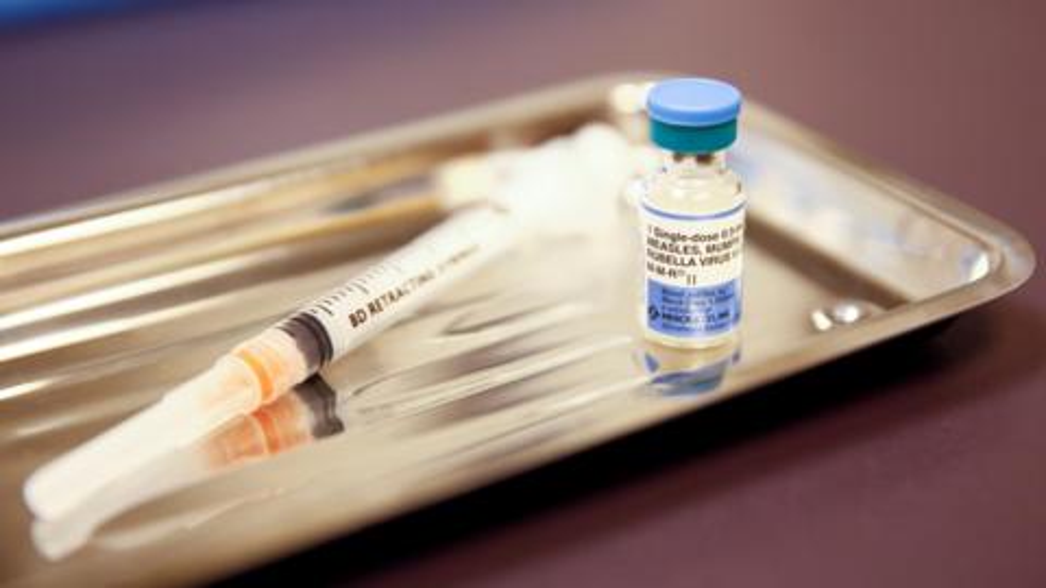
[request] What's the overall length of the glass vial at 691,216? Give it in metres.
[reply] Approx. 0.041m
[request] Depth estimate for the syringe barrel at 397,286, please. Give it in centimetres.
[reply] Approx. 29.3cm
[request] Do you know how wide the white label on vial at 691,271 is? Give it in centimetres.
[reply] Approx. 1.9cm
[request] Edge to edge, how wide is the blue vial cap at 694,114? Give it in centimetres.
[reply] Approx. 1.3cm
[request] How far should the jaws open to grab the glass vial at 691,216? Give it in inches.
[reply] Approx. 0.6in
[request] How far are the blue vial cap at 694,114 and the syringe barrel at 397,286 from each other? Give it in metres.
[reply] Approx. 0.065m
